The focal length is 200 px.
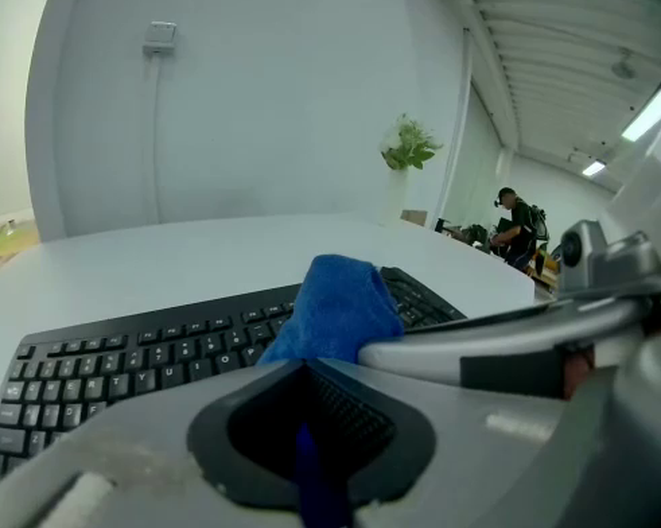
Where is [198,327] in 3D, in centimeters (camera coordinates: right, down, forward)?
(-10.4, 5.3, 13.9)

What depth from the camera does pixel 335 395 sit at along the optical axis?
0.260ft

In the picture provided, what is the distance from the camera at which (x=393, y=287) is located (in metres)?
0.24

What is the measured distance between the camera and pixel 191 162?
0.46m

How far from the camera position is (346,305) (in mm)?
96

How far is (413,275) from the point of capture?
0.35 meters

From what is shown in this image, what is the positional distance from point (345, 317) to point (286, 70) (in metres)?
0.77

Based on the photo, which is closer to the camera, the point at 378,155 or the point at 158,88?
the point at 158,88

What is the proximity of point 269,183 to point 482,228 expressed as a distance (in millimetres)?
4445

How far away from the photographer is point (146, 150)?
36.1 cm

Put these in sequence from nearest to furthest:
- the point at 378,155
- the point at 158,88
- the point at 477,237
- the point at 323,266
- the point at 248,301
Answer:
the point at 323,266 → the point at 248,301 → the point at 158,88 → the point at 378,155 → the point at 477,237

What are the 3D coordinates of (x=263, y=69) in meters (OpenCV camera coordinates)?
(-0.186, -0.598, 0.447)

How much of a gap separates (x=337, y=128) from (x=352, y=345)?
842 millimetres

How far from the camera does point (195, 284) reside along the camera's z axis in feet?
0.74

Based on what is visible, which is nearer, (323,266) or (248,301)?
(323,266)

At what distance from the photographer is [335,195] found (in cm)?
86.6

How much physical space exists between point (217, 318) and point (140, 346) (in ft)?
0.22

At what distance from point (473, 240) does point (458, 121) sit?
2.83 m

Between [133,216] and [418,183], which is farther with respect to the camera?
[418,183]

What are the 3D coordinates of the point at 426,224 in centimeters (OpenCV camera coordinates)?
(78.7, -31.8, 160.0)

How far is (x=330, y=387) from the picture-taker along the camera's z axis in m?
0.08

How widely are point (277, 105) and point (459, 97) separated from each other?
5.323 feet

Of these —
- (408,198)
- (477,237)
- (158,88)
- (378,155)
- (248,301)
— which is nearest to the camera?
(248,301)
